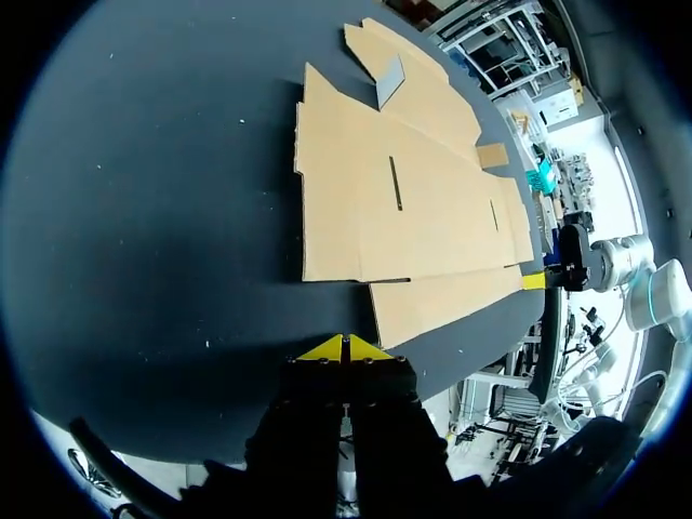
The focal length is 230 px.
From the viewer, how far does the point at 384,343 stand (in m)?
0.118

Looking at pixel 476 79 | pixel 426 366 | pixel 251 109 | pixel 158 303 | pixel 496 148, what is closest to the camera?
pixel 158 303

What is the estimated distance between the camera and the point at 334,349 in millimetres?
87

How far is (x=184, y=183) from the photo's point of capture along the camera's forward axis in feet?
0.269

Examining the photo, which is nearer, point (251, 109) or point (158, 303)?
point (158, 303)

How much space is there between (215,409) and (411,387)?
3.42 inches

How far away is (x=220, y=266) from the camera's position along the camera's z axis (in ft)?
0.289

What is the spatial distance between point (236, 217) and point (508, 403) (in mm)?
2051

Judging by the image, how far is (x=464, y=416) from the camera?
127.1 cm

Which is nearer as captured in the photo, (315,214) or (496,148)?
(315,214)

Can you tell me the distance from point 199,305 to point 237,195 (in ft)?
0.174

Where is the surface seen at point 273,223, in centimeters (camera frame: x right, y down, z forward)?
(-3.6, -1.5, 10.4)

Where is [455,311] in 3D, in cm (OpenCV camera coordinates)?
(8.8, 4.7, 16.8)

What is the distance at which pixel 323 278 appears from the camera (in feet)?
0.318

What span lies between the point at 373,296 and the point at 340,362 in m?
0.051

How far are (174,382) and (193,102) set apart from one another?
0.469 ft

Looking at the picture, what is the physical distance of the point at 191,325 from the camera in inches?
3.03

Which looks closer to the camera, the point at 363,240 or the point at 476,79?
the point at 363,240

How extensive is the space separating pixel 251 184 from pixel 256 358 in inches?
3.23

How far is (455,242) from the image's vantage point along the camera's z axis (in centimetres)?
18.5

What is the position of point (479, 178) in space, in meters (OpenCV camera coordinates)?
(0.169, -0.097, 0.248)

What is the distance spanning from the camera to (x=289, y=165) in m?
0.113

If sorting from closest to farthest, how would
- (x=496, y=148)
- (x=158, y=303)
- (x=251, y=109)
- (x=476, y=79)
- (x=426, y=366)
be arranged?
(x=158, y=303)
(x=251, y=109)
(x=426, y=366)
(x=496, y=148)
(x=476, y=79)
